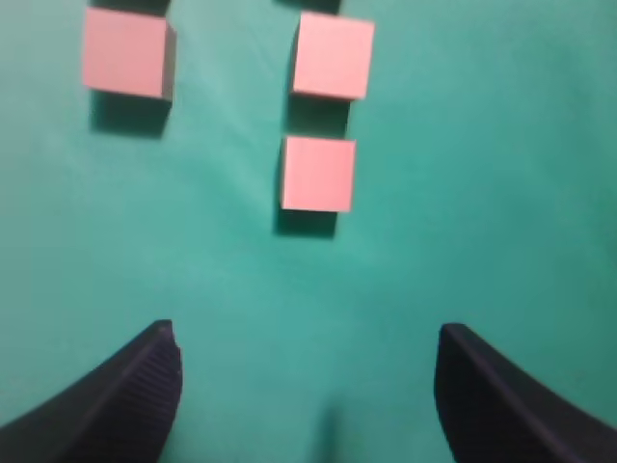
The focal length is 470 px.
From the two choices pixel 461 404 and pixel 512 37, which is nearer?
pixel 461 404

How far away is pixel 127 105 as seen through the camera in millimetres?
213

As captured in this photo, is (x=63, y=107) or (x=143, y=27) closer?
(x=143, y=27)

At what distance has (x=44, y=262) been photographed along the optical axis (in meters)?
0.22

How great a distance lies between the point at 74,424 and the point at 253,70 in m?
0.17

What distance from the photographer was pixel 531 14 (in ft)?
0.75

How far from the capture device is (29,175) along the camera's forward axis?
0.21 meters

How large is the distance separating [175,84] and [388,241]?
0.13m

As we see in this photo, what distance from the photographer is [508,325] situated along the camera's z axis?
0.837ft

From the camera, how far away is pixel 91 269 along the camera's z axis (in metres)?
0.23

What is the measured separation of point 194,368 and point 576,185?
0.710 ft

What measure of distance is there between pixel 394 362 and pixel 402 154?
0.357ft

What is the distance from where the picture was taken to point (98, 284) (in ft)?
0.74

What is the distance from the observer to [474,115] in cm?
23.3

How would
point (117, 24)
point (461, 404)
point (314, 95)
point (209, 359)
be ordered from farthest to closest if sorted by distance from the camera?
point (209, 359), point (314, 95), point (117, 24), point (461, 404)

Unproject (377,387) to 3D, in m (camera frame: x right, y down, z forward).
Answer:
(0.035, 0.092, 0.252)

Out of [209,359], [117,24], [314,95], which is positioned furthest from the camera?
[209,359]

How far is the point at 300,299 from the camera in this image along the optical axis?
23.9cm

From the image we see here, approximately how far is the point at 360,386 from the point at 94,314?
0.14 metres

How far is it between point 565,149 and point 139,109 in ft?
0.69

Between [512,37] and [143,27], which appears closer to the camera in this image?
[143,27]

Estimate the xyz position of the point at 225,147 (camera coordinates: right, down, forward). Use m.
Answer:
(-0.040, -0.031, 0.221)

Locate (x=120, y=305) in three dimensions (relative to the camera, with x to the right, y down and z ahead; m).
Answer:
(-0.091, 0.044, 0.229)
